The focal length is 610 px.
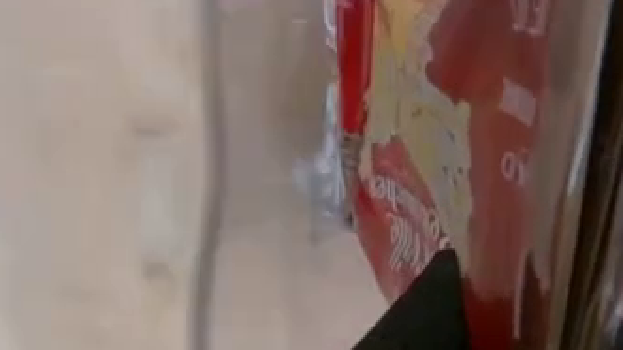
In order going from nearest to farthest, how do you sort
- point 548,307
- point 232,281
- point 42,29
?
point 548,307 < point 42,29 < point 232,281

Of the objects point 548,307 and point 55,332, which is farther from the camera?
point 55,332

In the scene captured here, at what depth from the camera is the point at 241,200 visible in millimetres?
215

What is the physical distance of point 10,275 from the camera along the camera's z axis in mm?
225

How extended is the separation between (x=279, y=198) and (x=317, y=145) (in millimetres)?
23

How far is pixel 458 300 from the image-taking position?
0.081 meters

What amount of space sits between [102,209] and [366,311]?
0.097 m

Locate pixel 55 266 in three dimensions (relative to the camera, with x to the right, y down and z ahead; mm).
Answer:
(-85, 31, 223)

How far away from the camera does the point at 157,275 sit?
0.223 metres

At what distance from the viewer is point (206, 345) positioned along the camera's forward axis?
230 mm

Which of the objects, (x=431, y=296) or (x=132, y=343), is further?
(x=132, y=343)

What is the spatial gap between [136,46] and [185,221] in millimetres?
60

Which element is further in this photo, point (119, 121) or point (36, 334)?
point (36, 334)

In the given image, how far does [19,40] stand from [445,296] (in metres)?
0.171

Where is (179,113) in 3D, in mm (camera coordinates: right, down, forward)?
(-42, -20, 208)

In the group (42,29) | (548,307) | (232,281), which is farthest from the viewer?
(232,281)

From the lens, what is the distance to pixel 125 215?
218 mm

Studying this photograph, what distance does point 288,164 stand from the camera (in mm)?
211

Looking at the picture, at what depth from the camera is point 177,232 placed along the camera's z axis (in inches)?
8.62

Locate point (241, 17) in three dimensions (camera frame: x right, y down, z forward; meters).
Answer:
(-0.021, -0.050, 0.199)

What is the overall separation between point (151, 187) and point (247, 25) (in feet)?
0.207

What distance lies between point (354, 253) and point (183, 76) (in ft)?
0.273

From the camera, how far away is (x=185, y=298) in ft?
0.740
